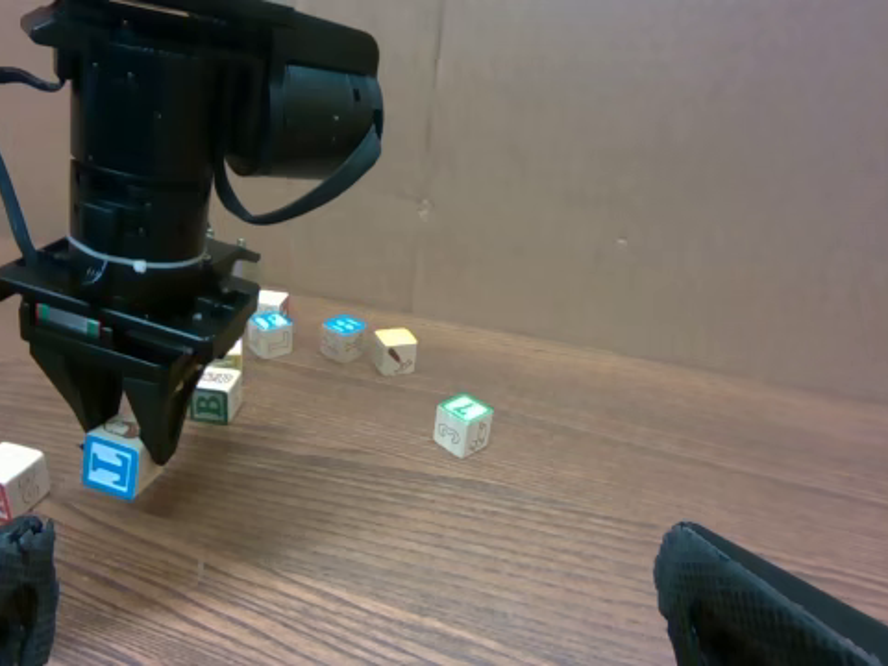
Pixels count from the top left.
<question>Would it be wrong to deny that the wooden cube near (341, 345) is to the right of the small cube near (8, 481), from the camera's perspective?</question>
<answer>yes</answer>
<question>To place a caption next to the small cube near (8, 481) inside the gap between the small cube near (8, 481) and the gripper, should it sit to the left or right of the small cube near (8, 481)?</question>
<answer>right</answer>
<question>Sideways bump of the teal-faced cube near (217, 398) with the gripper: leading edge is right or left, camera view?</question>
<answer>left</answer>
<question>Which fits the blank to make this true, farther from or closer to: 'the wooden cube near (341, 345) is ___ the camera than the small cube near (8, 481)'?</question>
<answer>farther from</answer>
